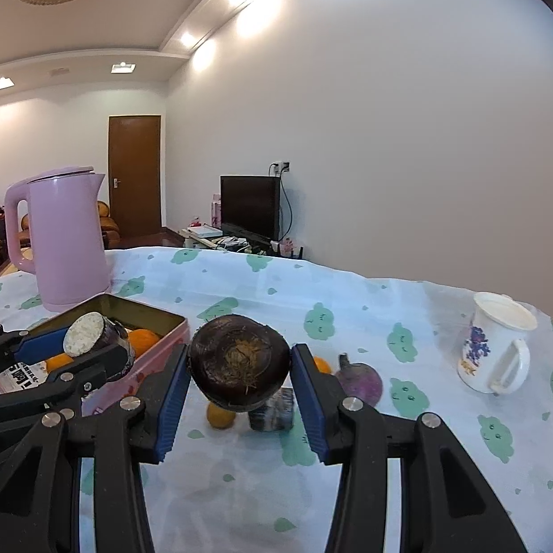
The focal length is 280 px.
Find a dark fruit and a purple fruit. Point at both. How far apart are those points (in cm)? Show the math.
Dark fruit: at (239, 358), depth ≈ 10.5 cm
Purple fruit: at (360, 382), depth ≈ 20.3 cm
Difference across the image ≈ 11.6 cm
Depth difference = 20.3 − 10.5 = 9.8 cm
Straight-line distance = √(difference across the image² + depth difference²) = √(11.6² + 9.8²) = 15.2 cm
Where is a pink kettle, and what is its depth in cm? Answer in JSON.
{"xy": [68, 263], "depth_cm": 37.1}
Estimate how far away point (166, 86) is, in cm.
365.9
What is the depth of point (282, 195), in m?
1.852
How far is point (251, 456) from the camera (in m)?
0.180
